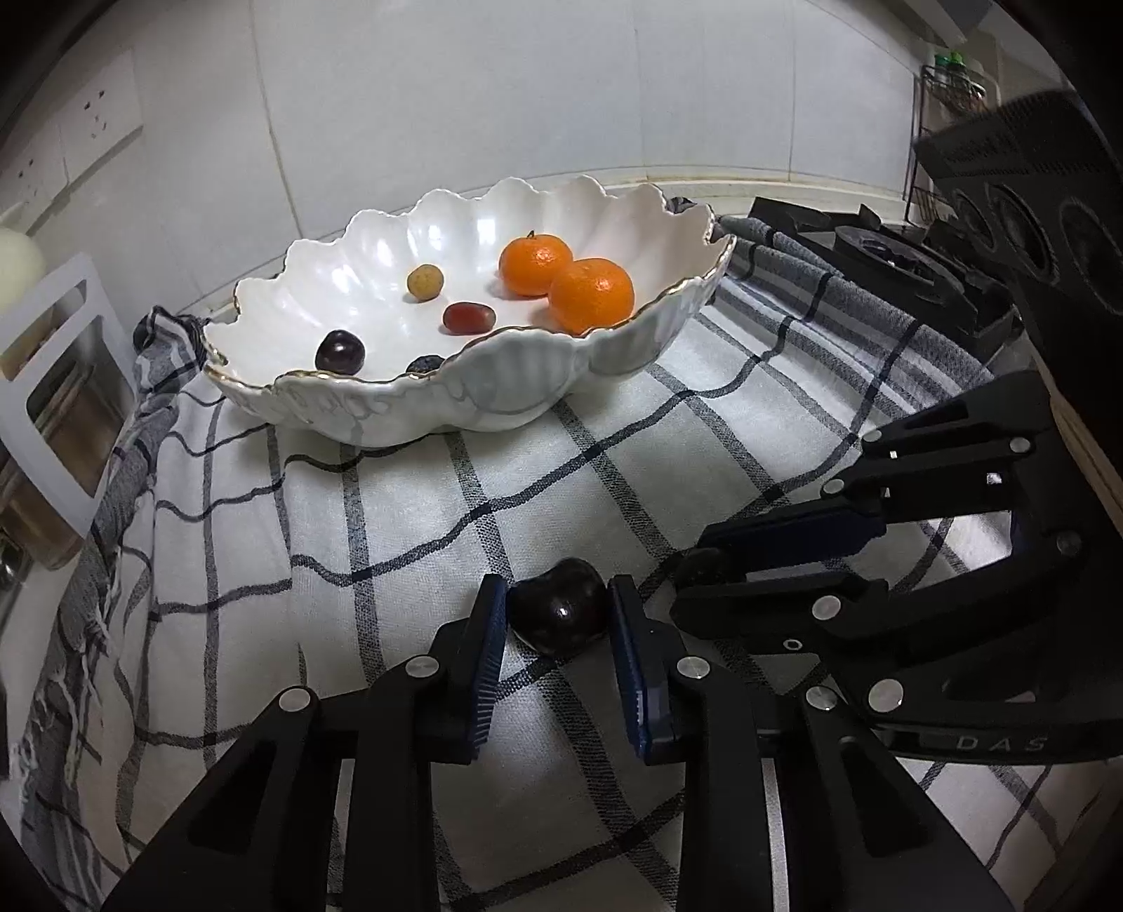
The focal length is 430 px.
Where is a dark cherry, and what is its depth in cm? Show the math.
Position in the image: (559, 609)
Endpoints: (517, 633), (606, 587)
Apparent size = √((606 − 517)² + (633 − 587)²) = 100 px
Actual size ≈ 2.8 cm
Depth = focal length × actual size ÷ apparent size = 430 × 2.8 ÷ 100 = 12.0 cm
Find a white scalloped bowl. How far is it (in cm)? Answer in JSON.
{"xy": [497, 381], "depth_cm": 12.4}
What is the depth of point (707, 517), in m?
0.151
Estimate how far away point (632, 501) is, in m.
0.159
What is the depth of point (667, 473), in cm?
16.6
